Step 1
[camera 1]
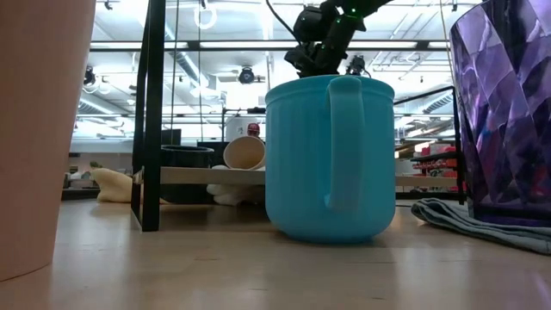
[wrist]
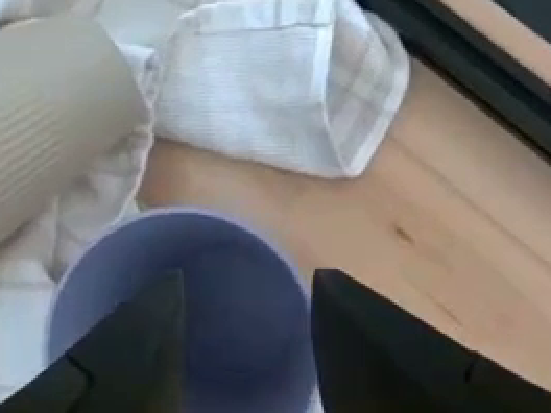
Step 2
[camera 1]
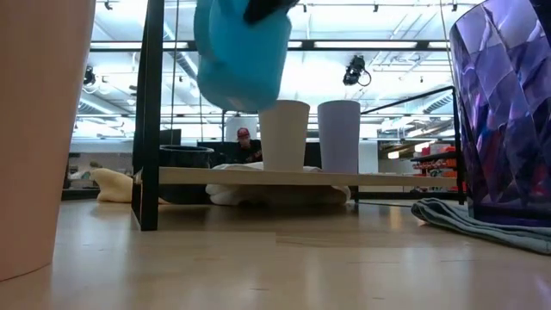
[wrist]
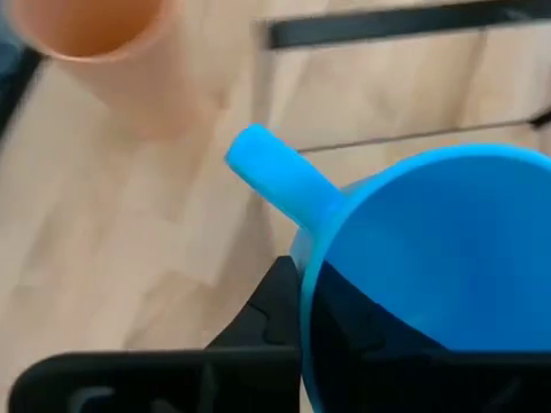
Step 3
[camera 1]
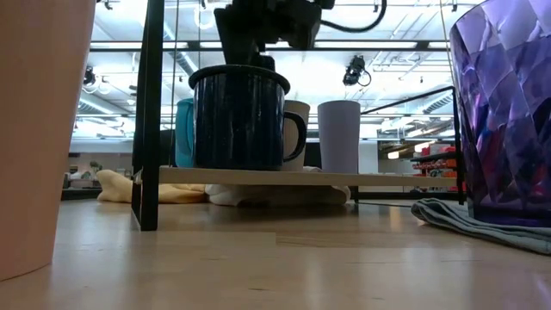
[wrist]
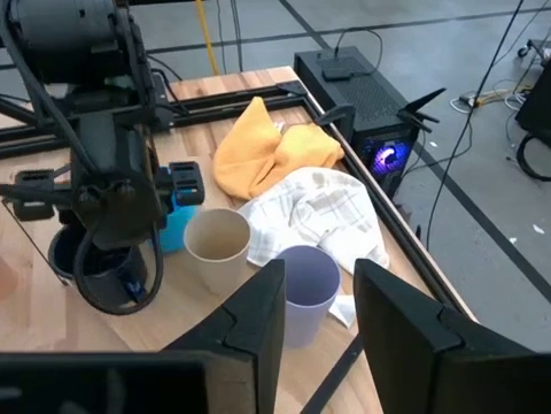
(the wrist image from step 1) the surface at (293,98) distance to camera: 11.6 in
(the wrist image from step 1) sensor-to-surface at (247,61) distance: 11.8 in
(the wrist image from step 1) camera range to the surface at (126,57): 10.2 in
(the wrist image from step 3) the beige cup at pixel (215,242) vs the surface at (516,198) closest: the beige cup at pixel (215,242)
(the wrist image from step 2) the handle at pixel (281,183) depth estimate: 4.0 in
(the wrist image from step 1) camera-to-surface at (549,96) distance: 11.7 in
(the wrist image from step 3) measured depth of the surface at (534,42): 112.6 in
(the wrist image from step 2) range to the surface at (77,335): 10.4 in
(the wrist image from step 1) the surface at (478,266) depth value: 12.2 in
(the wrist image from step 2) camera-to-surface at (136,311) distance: 10.6 in
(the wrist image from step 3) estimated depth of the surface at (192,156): 30.7 in
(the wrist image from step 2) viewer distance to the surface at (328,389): 3.1 in
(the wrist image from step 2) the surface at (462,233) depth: 5.0 in
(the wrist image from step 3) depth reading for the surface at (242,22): 125.5 in
